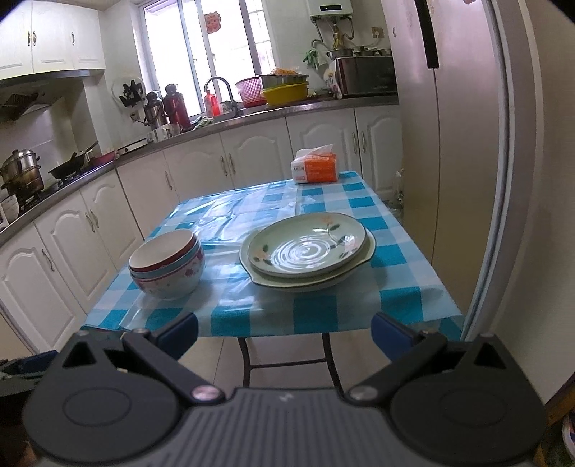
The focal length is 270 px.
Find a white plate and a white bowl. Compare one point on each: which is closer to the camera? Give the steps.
White plate: at (306, 245), depth ≈ 38.3 cm
White bowl: at (178, 282), depth ≈ 33.6 cm
Comparison: 33.6 < 38.3
Closer: white bowl
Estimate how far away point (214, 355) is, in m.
0.941
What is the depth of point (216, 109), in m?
1.684
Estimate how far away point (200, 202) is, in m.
0.746
